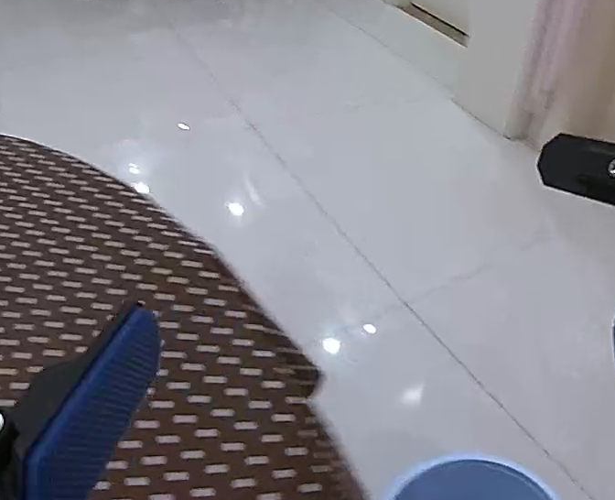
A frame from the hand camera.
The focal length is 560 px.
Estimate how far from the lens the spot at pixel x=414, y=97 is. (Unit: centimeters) It's roughly 191.7 centimeters from the lens.
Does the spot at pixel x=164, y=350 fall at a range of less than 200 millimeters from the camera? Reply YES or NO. NO
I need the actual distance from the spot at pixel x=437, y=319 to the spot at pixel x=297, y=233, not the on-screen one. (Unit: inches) About 15.7 inches.
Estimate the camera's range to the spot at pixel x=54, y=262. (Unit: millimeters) 289 millimeters or so.
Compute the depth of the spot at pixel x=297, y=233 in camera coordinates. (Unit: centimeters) The spot at pixel x=297, y=233 sits about 136.7 centimeters away.
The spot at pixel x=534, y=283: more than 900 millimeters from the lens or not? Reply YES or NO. YES
